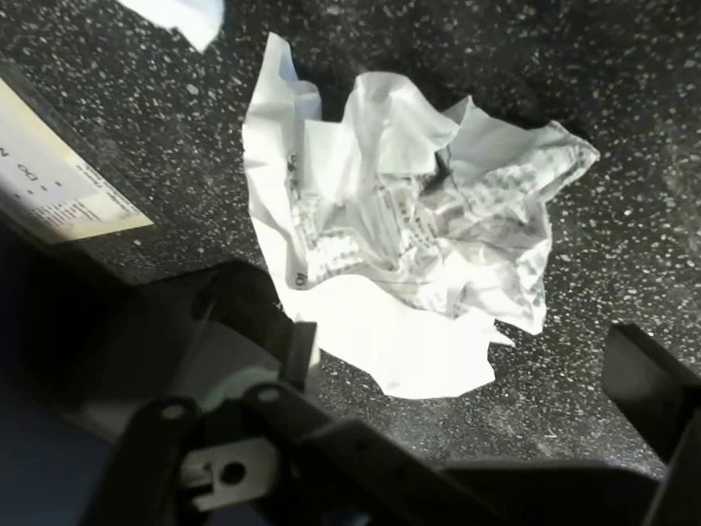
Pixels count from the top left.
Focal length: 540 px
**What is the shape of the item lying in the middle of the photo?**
Irregular, with jagged edges

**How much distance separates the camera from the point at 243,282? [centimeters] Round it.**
31

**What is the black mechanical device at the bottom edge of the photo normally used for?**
It is a gripper, used for grasping and picking up objects.

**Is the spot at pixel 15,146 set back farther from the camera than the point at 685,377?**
yes

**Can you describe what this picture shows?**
A crumpled, torn piece of white paper or wrapper with faint print lies on a dark speckled surface, with parts of a black gripper around the lower edge and a pale printed item at the left.

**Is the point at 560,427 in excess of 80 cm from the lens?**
no

